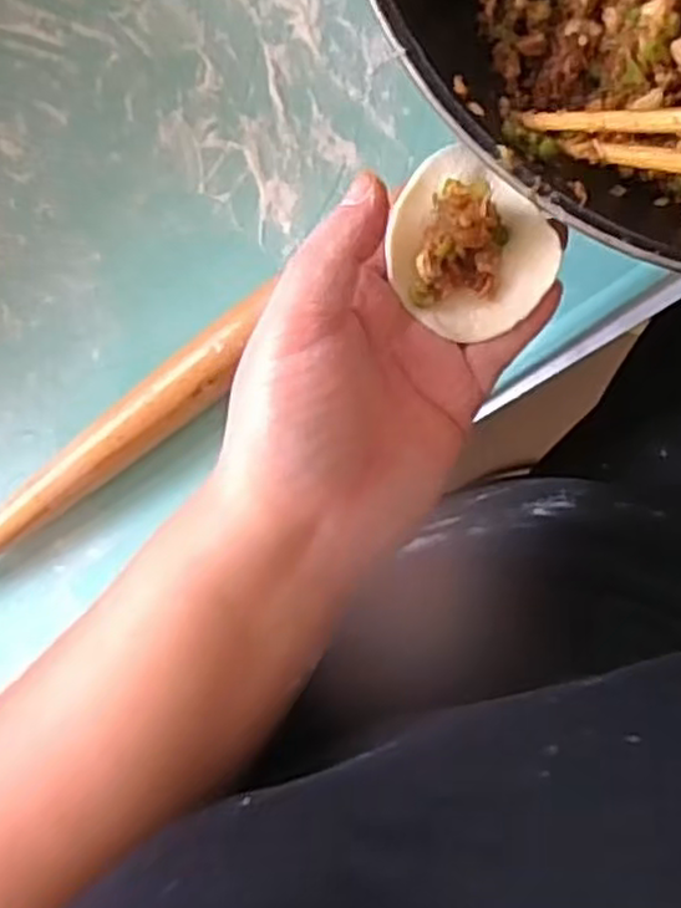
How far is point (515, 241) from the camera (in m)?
0.28
